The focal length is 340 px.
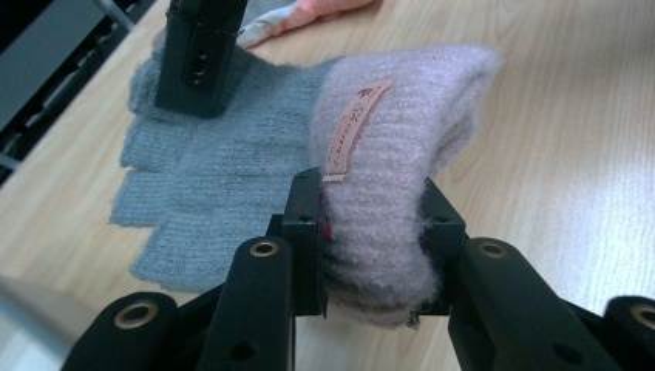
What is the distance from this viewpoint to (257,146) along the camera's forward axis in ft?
0.43

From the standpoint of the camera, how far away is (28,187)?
36.9cm

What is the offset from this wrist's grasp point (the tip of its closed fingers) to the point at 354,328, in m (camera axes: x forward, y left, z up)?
(0.080, -0.006, -0.075)

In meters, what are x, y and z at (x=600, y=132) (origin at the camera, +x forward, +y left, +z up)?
(0.200, -0.164, 0.032)

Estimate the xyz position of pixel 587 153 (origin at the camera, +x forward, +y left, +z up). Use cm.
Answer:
(19.7, -15.4, 1.9)

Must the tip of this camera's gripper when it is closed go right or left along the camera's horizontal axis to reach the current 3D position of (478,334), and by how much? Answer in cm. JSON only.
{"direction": "right", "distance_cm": 2.0}

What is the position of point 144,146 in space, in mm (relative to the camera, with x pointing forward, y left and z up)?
(148, 81, 18)

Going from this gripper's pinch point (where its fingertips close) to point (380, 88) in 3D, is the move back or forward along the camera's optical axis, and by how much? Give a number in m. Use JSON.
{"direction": "back", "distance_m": 0.017}

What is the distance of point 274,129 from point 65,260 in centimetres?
28.3

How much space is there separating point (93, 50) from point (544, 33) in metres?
2.12

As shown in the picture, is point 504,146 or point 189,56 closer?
point 189,56

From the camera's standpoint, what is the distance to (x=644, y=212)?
174 mm

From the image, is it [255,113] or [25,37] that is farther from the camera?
[25,37]

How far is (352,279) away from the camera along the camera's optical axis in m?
0.08

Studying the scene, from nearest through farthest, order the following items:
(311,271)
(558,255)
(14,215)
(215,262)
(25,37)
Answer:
1. (311,271)
2. (215,262)
3. (558,255)
4. (14,215)
5. (25,37)

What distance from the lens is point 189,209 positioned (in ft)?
0.42

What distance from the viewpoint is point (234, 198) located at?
123 mm

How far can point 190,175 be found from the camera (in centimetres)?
13.7

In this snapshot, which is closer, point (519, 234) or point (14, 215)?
point (519, 234)

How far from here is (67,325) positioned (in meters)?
0.18

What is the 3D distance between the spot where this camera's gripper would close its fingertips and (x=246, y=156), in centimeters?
4.8

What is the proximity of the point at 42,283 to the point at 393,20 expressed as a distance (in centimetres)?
39.0

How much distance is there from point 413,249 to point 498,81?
0.21 metres

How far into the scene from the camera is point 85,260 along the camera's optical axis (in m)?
0.29

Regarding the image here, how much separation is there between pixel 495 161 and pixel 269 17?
247 millimetres

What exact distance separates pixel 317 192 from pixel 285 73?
8.3cm

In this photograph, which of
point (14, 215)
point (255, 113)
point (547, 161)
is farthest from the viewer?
point (14, 215)
